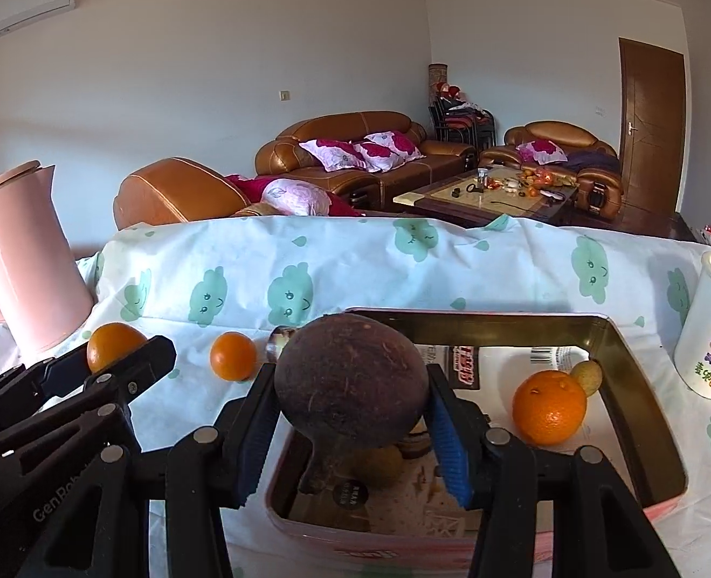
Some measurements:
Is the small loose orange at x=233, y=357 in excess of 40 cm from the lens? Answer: No.
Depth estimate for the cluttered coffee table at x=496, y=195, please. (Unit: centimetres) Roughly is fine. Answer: 164 cm.
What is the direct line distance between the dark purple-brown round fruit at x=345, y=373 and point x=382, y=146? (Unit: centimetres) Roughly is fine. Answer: 290 cm.
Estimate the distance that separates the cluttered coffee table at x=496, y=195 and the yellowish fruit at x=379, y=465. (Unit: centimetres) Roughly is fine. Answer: 178 cm.
